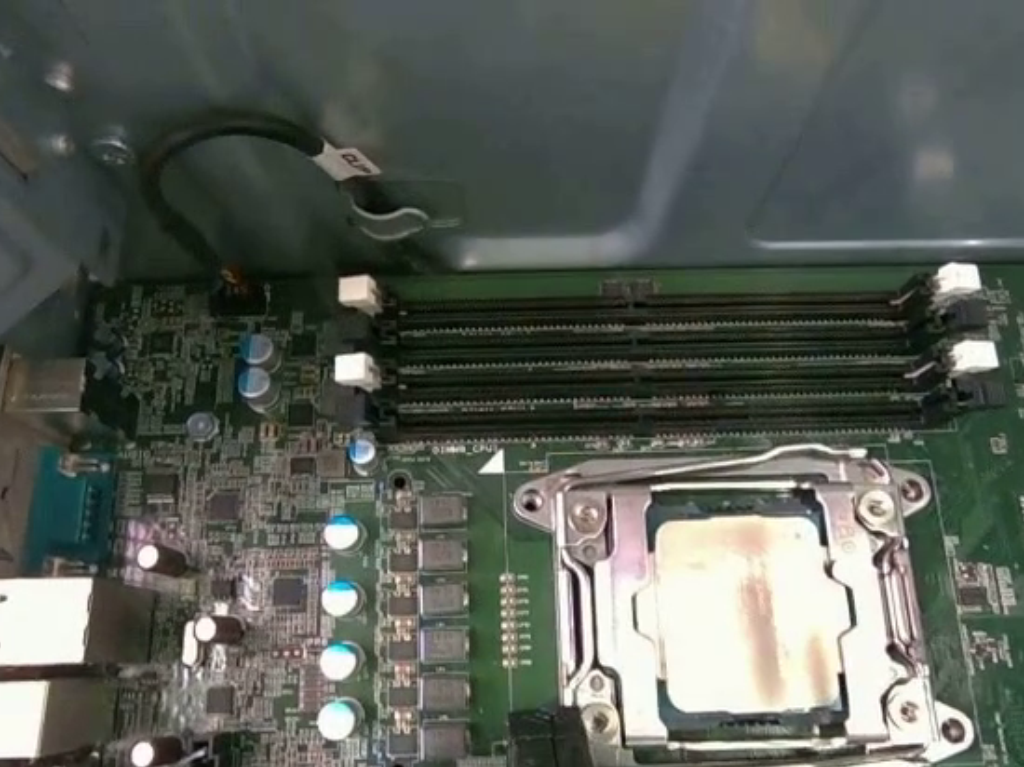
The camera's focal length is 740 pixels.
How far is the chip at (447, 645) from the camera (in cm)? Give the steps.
Real size ≈ 1.0 cm
Endpoints: (421, 645), (468, 645)
Apparent size = 468 - 421 = 47 px
Depth = focal length · real size / apparent size = 740 · 1.0 / 47 = 15.7 cm
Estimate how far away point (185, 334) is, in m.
0.192
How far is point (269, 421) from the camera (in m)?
0.185
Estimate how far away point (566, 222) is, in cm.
18.2
